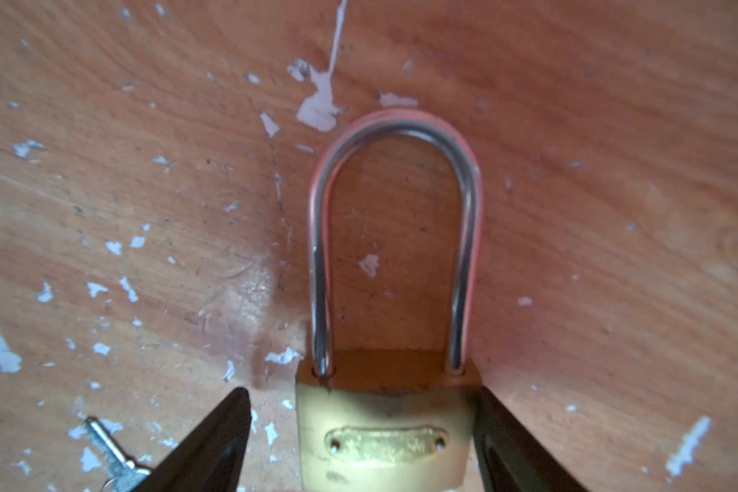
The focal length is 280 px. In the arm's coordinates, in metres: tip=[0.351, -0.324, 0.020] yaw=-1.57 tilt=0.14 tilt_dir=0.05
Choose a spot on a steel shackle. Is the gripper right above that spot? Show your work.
Steel shackle: pixel (418, 124)
Spot straight below the gripper: (354, 403)
Error right in the image ≈ 0.017 m
Error up in the image ≈ 0.082 m
Image right, in the arm's axes = (cos(yaw), sin(yaw)) = (cos(-1.57), sin(-1.57)) = (0.001, -1.000)
Image up, in the arm's axes = (-sin(yaw), cos(yaw)) = (1.000, 0.001)
Move = error right * image right + error up * image up = 0.017 * (0.001, -1.000) + 0.082 * (1.000, 0.001) = (0.082, -0.017) m
New position = tip + move = (0.351, -0.324) + (0.082, -0.017) = (0.433, -0.341) m
Distance to move = sqrt(0.082^2 + (-0.017)^2) = 0.084 m
Lined up (within 0.02 m)? 0.084 >= 0.02, so no
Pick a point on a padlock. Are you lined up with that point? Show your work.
Padlock: pixel (385, 404)
Spot straight below the gripper: (354, 403)
Error right in the image ≈ 0.009 m
Error up in the image ≈ 0.010 m
Image right, in the arm's axes = (cos(yaw), sin(yaw)) = (cos(-1.57), sin(-1.57)) = (0.001, -1.000)
Image up, in the arm's axes = (-sin(yaw), cos(yaw)) = (1.000, 0.001)
Move = error right * image right + error up * image up = 0.009 * (0.001, -1.000) + 0.010 * (1.000, 0.001) = (0.010, -0.009) m
New position = tip + move = (0.351, -0.324) + (0.010, -0.009) = (0.361, -0.333) m
Distance to move = sqrt(0.010^2 + (-0.009)^2) = 0.013 m
Lined up (within 0.02 m)? 0.013 < 0.02, so yes
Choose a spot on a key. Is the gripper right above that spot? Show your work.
Key: pixel (126, 473)
Spot straight below the gripper: (354, 403)
Error right in the image ≈ -0.096 m
Error up in the image ≈ -0.046 m
Image right, in the arm's axes = (cos(yaw), sin(yaw)) = (cos(-1.57), sin(-1.57)) = (0.001, -1.000)
Image up, in the arm's axes = (-sin(yaw), cos(yaw)) = (1.000, 0.001)
Move = error right * image right + error up * image up = -0.096 * (0.001, -1.000) + (-0.046) * (1.000, 0.001) = (-0.046, 0.096) m
New position = tip + move = (0.351, -0.324) + (-0.046, 0.096) = (0.305, -0.228) m
Distance to move = sqrt((-0.046)^2 + 0.096^2) = 0.106 m
Lined up (within 0.02 m)? 0.106 >= 0.02, so no
